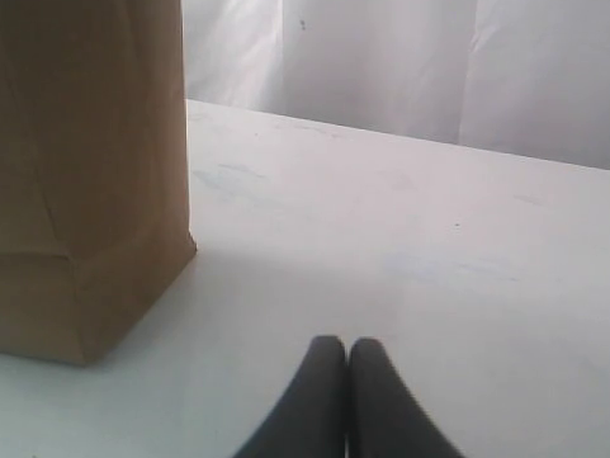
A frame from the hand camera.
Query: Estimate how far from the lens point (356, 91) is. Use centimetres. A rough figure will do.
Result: ~80 cm
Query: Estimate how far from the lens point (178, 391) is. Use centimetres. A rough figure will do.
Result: ~37 cm
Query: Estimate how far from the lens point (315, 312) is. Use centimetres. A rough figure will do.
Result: ~44 cm
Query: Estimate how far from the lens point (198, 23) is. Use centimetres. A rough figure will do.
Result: ~85 cm
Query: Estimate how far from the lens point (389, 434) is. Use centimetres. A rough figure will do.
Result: ~8 cm
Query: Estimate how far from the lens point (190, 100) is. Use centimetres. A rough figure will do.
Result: ~83 cm
